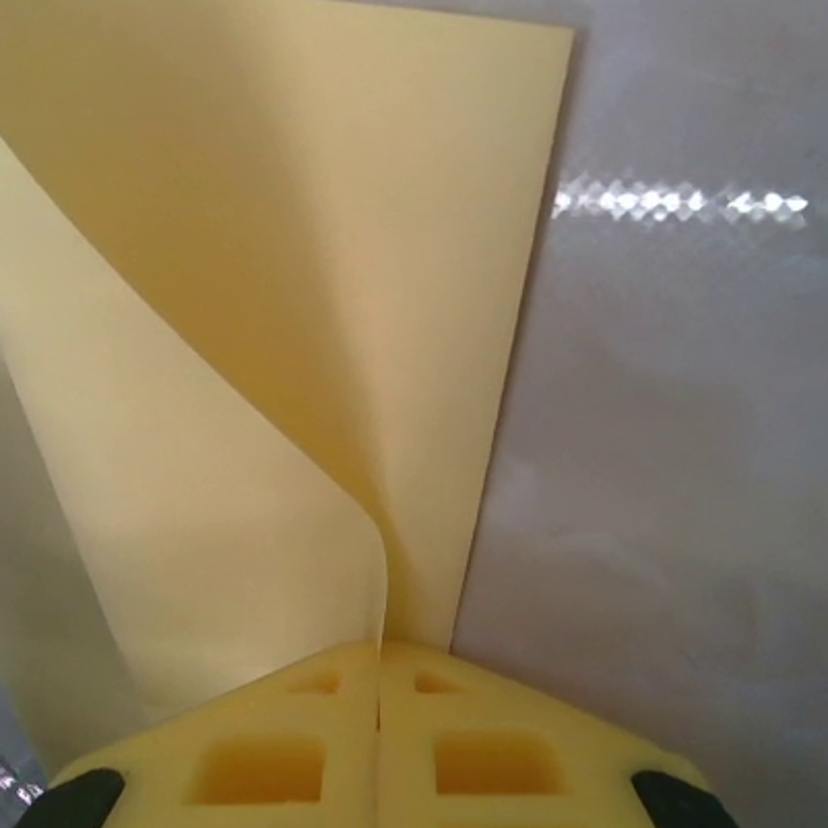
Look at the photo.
Prompt: From the wrist camera, does the paper at (224, 221) show up left or right of the gripper?
Response: My answer: left.

Prompt: As viewed from the wrist camera, by how much is the paper at (224, 221) above or below the gripper's line?
Response: Around 2.0 in up, I think.

